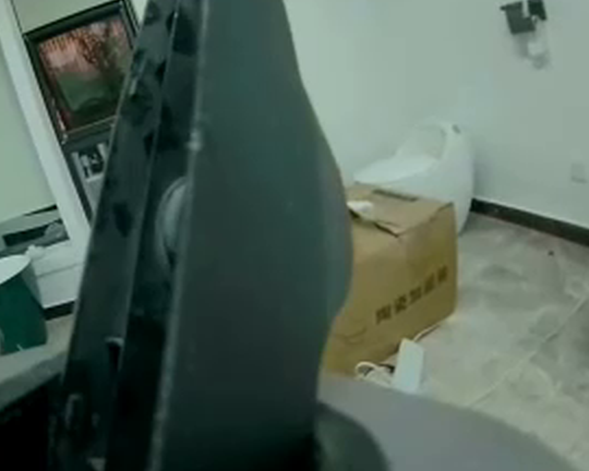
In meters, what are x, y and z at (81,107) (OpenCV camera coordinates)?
(-1.309, -0.818, 1.684)

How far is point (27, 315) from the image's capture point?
1.350 meters

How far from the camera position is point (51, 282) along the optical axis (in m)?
1.614

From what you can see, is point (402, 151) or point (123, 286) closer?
point (123, 286)

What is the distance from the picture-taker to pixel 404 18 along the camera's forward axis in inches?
72.38

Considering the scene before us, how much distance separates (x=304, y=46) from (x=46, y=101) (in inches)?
67.59

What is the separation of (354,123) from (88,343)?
2.289 metres

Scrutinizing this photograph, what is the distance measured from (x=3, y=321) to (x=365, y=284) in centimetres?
165.4

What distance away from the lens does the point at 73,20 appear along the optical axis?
1.439 meters

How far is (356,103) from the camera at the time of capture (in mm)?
2156

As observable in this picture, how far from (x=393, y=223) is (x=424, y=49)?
127.6 cm

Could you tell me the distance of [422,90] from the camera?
6.615 feet

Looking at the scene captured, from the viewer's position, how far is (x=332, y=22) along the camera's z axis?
1.961 m

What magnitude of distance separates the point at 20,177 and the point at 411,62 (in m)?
2.560

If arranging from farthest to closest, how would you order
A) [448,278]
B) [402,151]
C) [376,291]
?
1. [402,151]
2. [448,278]
3. [376,291]

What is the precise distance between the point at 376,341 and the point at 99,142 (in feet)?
6.118

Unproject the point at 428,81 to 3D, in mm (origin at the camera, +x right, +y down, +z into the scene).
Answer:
(850, -859, 1945)

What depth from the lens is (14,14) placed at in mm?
1212

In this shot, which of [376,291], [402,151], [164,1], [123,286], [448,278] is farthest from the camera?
[402,151]

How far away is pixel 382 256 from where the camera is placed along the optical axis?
111.6cm

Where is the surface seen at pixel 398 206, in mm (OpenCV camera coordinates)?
(400, -105, 1350)

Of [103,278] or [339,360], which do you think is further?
[339,360]

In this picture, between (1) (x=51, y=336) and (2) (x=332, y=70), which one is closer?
(1) (x=51, y=336)
